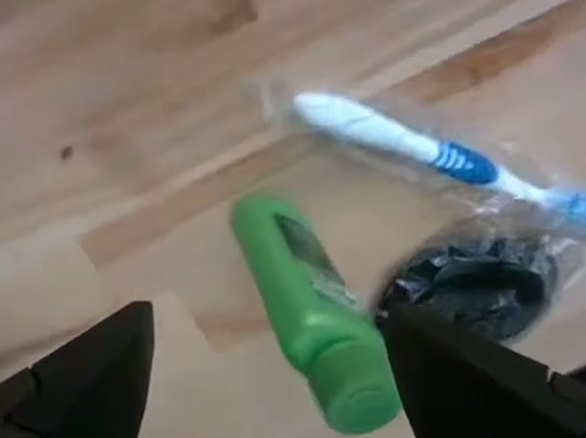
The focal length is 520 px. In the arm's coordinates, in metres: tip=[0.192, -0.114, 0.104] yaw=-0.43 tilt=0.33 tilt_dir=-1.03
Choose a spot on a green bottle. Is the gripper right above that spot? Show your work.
Green bottle: at (305, 305)
Going straight down, the gripper lands at: (174, 160)
Gap right in the image: about 0.023 m
Gap up in the image: about -0.020 m
Image right, in the arm's axes = (cos(yaw), sin(yaw)) = (cos(-0.43), sin(-0.43)) = (0.909, -0.417)
Image up, in the arm's axes = (-sin(yaw), cos(yaw)) = (0.417, 0.909)
Move = gap right * image right + gap up * image up = 0.023 * (0.909, -0.417) + (-0.020) * (0.417, 0.909) = (0.013, -0.028) m
Target = tip + move = (0.192, -0.114) + (0.013, -0.028) = (0.205, -0.142) m
Length of the move = sqrt(0.013^2 + (-0.028)^2) = 0.031 m
Lined up (within 0.02 m)? 0.031 >= 0.02, so no
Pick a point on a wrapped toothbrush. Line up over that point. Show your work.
Wrapped toothbrush: at (450, 162)
Going straight down, the gripper lands at: (174, 160)
Gap right in the image: about 0.106 m
Gap up in the image: about -0.006 m
Image right, in the arm's axes = (cos(yaw), sin(yaw)) = (cos(-0.43), sin(-0.43)) = (0.909, -0.417)
Image up, in the arm's axes = (-sin(yaw), cos(yaw)) = (0.417, 0.909)
Move = gap right * image right + gap up * image up = 0.106 * (0.909, -0.417) + (-0.006) * (0.417, 0.909) = (0.094, -0.050) m
Target = tip + move = (0.192, -0.114) + (0.094, -0.050) = (0.286, -0.164) m
Length of the move = sqrt(0.094^2 + (-0.050)^2) = 0.106 m
Lined up before moving (within 0.02 m)? 0.106 >= 0.02, so no
